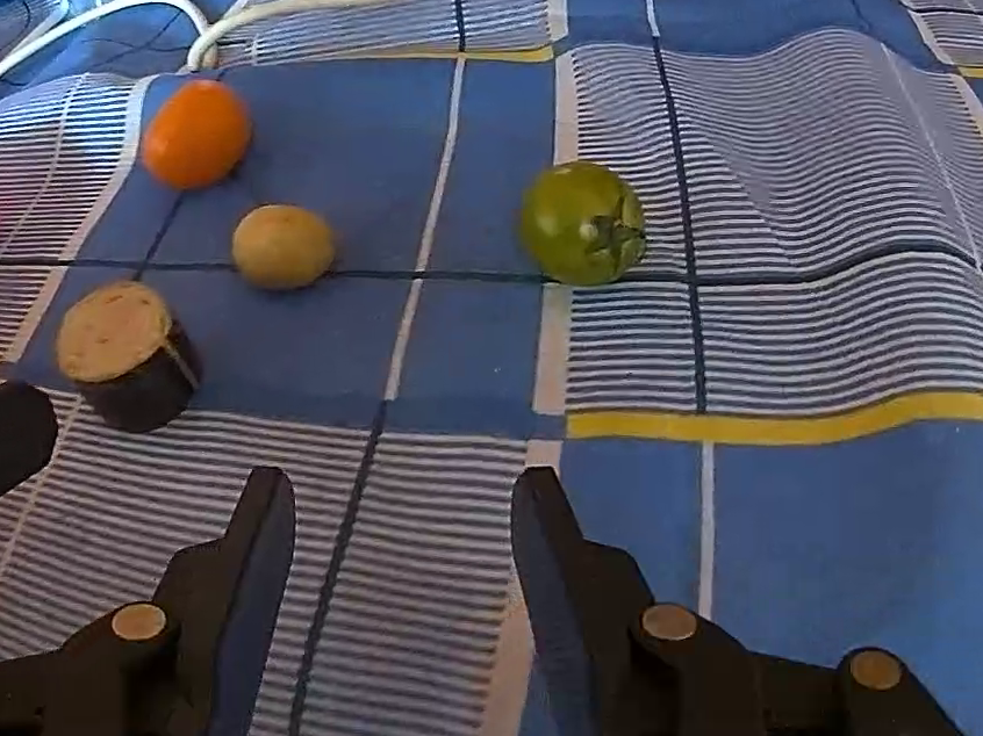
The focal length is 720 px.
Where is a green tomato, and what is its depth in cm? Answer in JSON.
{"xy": [582, 223], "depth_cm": 17.4}
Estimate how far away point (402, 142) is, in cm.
24.5
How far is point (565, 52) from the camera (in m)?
0.25
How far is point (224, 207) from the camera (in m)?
0.24
